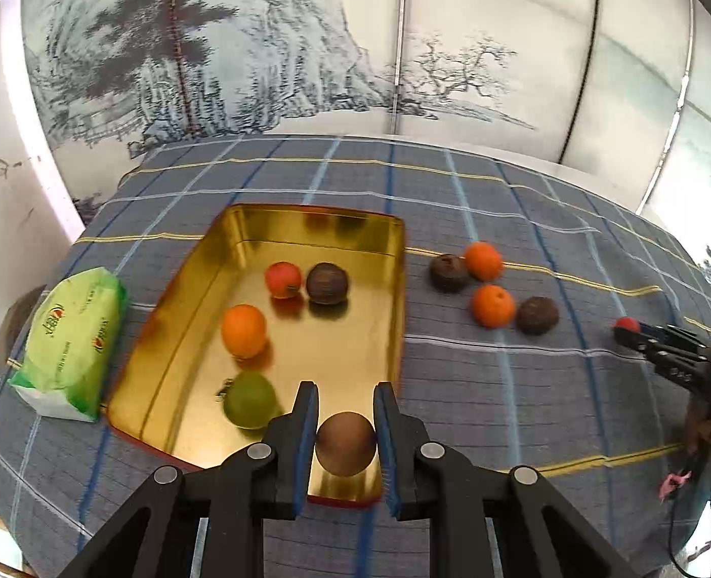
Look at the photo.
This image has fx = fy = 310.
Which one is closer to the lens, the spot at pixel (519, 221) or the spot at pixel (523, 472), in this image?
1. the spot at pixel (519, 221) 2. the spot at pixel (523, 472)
2. the spot at pixel (523, 472)
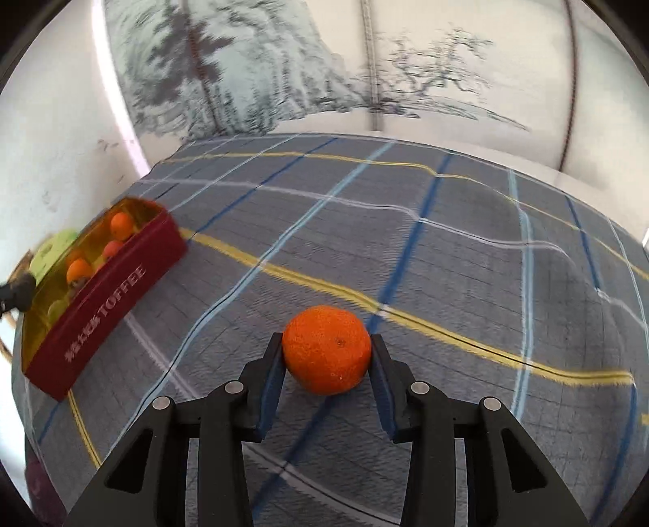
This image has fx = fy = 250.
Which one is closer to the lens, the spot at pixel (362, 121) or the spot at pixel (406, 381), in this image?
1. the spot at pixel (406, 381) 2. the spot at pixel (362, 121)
1. the spot at pixel (406, 381)
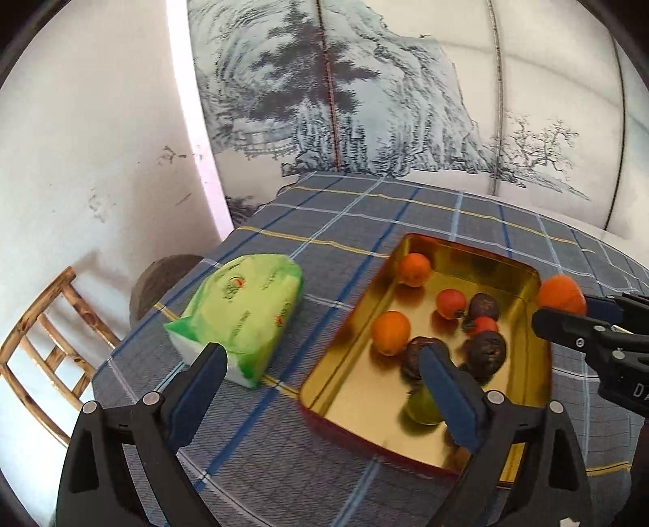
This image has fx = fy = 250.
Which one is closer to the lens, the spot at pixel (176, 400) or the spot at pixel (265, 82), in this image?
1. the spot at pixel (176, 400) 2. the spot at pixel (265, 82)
1. the spot at pixel (176, 400)
